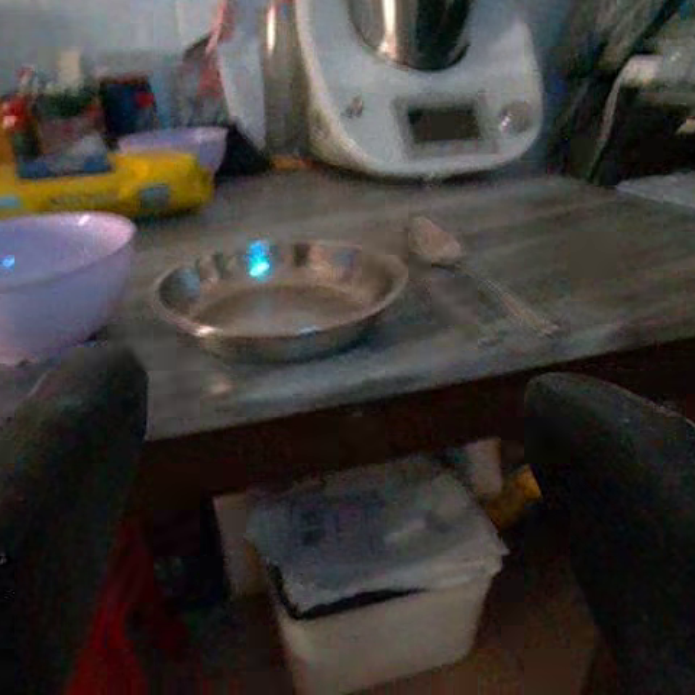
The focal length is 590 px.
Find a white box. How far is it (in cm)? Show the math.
Pixel: (397, 637)
Edges: (284, 644), (477, 624)
Span in the image = sqrt((477 - 284)^2 + (644 - 624)^2) = 194 px
True span: about 29.2 cm
Depth = focal length * true span / span in the image = 590 * 29.2 / 194 = 88.8 cm
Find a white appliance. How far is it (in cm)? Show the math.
Pixel: (387, 119)
Edges: (310, 89), (540, 89)
Span in the image = 540 - 310 = 230 px
True span: about 28.7 cm
Depth = focal length * true span / span in the image = 590 * 28.7 / 230 = 73.6 cm
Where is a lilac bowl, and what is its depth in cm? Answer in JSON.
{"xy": [13, 290], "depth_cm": 29.3}
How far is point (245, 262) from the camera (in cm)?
41.8
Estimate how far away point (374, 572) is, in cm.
76.7
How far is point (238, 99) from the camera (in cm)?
81.6
